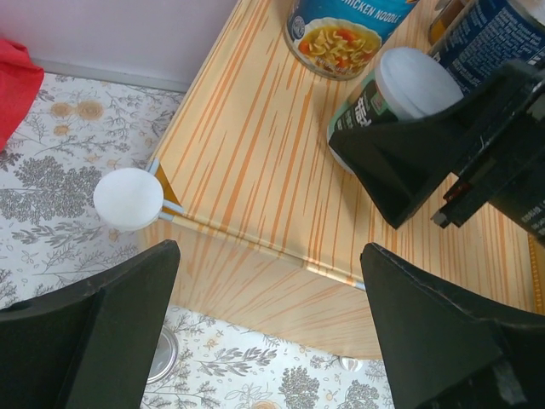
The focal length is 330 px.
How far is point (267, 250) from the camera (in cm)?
19.6
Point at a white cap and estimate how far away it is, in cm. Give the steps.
Location: (128, 198)
Opposite edges: (94, 199), (163, 199)
Size in the image = 163 - 94 = 69 px
Physical size ≈ 3.5 cm
Distance from the camera = focal length · physical size / size in the image = 330 · 3.5 / 69 = 16.7 cm
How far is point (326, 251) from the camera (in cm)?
20.9
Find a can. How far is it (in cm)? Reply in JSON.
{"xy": [334, 36], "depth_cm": 25.4}
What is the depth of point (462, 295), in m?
0.09
